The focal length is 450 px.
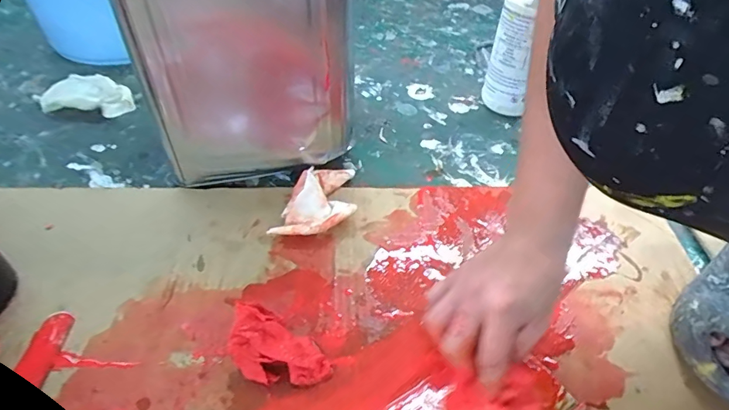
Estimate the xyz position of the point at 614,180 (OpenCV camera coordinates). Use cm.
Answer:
(10.5, -1.0, 18.9)

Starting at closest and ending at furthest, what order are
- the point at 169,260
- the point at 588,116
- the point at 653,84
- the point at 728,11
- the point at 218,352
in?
the point at 728,11 < the point at 653,84 < the point at 588,116 < the point at 218,352 < the point at 169,260

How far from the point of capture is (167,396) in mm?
385

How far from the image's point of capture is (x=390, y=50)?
874 millimetres

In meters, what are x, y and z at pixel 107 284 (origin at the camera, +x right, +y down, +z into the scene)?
(-0.262, 0.081, 0.457)

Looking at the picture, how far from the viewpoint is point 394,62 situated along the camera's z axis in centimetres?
84.7

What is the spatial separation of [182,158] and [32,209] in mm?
184

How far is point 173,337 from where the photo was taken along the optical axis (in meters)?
0.425

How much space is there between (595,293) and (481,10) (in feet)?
2.576

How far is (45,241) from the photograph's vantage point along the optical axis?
1.608ft

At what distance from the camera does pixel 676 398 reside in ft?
1.308

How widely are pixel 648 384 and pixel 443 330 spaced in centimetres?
19.9

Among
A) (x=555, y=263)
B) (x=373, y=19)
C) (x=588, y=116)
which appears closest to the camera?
(x=588, y=116)

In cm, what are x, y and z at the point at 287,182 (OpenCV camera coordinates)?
(-10.3, -3.0, 60.2)

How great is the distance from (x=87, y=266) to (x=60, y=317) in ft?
0.208

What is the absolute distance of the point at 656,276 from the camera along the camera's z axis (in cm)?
48.8

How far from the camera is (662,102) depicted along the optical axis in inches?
5.68

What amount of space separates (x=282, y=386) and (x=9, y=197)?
15.86 inches

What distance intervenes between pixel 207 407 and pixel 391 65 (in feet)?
2.140

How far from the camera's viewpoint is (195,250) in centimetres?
49.1

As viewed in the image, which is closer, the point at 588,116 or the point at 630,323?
the point at 588,116

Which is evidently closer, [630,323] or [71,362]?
[71,362]

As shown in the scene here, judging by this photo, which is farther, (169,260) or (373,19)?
(373,19)
